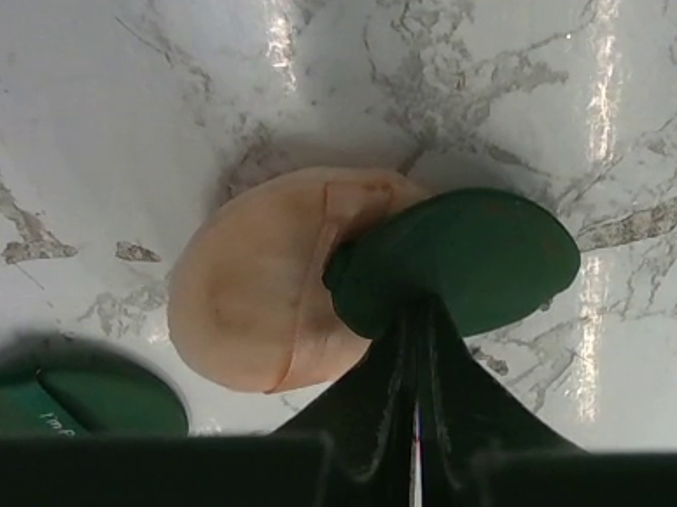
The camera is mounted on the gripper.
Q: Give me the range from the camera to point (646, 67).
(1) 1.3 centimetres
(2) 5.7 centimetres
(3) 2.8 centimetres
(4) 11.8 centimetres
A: (4) 11.8 centimetres
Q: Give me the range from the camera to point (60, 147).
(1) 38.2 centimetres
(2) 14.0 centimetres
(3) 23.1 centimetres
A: (2) 14.0 centimetres
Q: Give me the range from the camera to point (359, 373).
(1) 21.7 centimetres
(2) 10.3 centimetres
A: (2) 10.3 centimetres
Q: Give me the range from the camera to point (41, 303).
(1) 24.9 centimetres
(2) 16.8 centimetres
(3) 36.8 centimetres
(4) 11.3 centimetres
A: (2) 16.8 centimetres
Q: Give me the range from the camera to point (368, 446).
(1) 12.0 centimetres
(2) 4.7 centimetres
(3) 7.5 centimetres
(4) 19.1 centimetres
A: (3) 7.5 centimetres
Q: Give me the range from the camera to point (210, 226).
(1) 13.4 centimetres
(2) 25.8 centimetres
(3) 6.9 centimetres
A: (1) 13.4 centimetres
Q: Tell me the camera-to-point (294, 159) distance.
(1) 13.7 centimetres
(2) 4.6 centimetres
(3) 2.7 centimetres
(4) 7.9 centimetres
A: (1) 13.7 centimetres
